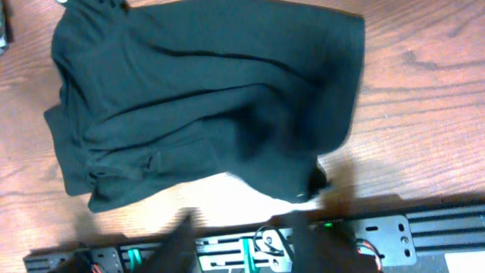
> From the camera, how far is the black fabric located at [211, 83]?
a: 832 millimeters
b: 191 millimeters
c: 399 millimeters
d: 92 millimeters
c
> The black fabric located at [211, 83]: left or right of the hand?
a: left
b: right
a
